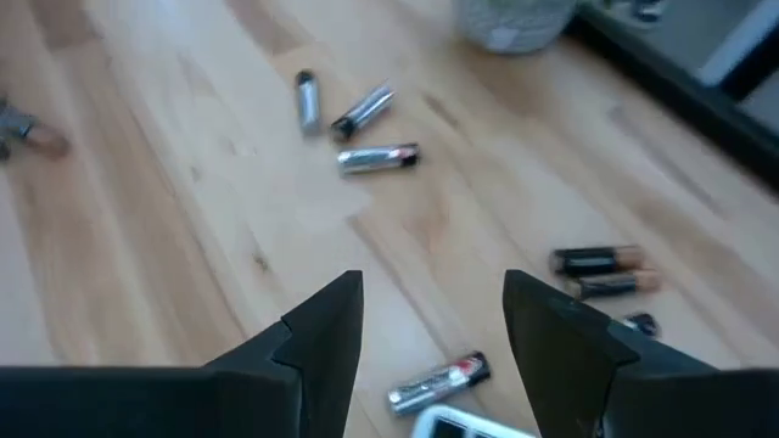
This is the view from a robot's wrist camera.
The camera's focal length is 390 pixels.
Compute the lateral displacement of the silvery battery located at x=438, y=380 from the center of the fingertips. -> 0.4 inches right
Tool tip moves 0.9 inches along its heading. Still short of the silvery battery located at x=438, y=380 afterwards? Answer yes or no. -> Yes
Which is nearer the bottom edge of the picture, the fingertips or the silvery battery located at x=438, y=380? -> The silvery battery located at x=438, y=380
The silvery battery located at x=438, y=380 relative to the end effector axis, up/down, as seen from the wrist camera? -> 3.1 inches down
